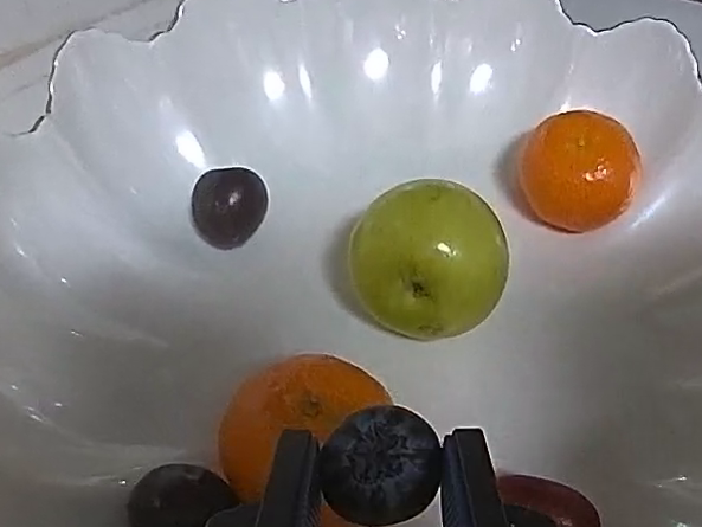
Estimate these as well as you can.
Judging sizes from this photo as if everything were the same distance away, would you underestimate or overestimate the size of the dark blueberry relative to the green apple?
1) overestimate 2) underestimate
1
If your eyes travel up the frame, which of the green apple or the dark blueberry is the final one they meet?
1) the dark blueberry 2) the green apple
2
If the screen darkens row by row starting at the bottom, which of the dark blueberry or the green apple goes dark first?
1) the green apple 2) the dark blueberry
2
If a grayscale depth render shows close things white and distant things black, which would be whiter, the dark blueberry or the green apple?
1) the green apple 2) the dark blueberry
2
